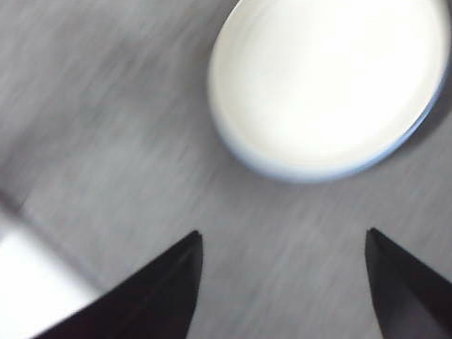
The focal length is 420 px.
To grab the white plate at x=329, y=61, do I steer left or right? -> Right.
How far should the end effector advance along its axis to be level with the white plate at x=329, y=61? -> 0.265m.
